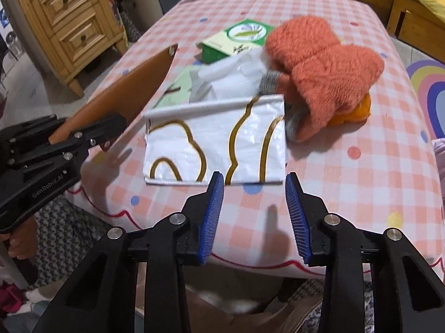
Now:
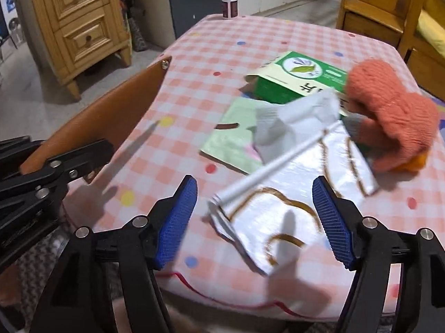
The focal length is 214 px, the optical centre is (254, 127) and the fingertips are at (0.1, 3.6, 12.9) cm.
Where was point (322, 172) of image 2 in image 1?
[240, 122]
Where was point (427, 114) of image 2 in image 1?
[354, 67]
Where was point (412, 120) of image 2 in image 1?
[330, 75]
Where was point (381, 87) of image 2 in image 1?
[300, 43]
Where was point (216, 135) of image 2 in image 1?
[163, 99]
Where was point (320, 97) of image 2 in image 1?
[243, 55]
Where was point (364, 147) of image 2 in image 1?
[286, 104]
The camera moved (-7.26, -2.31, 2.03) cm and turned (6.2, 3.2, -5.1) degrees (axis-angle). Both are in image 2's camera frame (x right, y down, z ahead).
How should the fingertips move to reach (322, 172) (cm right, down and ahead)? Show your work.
Same point in image 1: (240, 122)
Lens distortion: small
With the camera's turn undone = (240, 122) rotated by (-6.2, -3.2, 5.1) degrees = (227, 143)
Shift in x = 227 - 322 = -95 px
Pixels from centre = 227 - 254 = -27 px
Depth = (focal length * move right - pixels from centre * move ahead) / shift = (214 * (-7.26) - (-27) * 2.03) / (-95) = (-1553.64 - (-54.81)) / (-95) = -1498.83 / (-95) = 15.8 cm
Right of the camera ~ 5.3 cm
Down from the camera ~ 3.5 cm
From the fingertips = (right, down, depth) - fingertips = (5.3, 3.5, 15.8) - (0.1, 3.6, 12.9) = (5.2, -0.1, 2.9) cm
Between the fingers? no
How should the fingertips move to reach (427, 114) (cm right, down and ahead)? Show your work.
Same point in image 1: (354, 67)
Lens distortion: too large to triangulate
Depth ~ 14.3 cm
Right of the camera ~ 15.4 cm
Down from the camera ~ -1.1 cm
From the fingertips = (right, down, depth) - fingertips = (15.4, -1.1, 14.3) - (0.1, 3.6, 12.9) = (15.3, -4.7, 1.4) cm
Between the fingers? no
